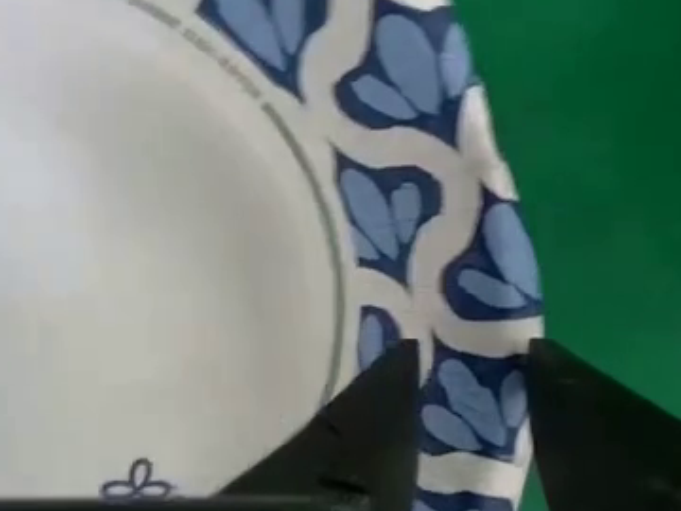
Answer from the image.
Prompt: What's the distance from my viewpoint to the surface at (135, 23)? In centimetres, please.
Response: 12cm.

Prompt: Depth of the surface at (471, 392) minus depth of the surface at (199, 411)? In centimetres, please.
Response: -2cm.

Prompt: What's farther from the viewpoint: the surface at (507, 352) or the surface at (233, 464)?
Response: The surface at (233, 464).

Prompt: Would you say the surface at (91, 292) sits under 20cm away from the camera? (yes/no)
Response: Yes.

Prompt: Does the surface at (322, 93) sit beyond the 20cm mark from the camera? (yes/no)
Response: No.

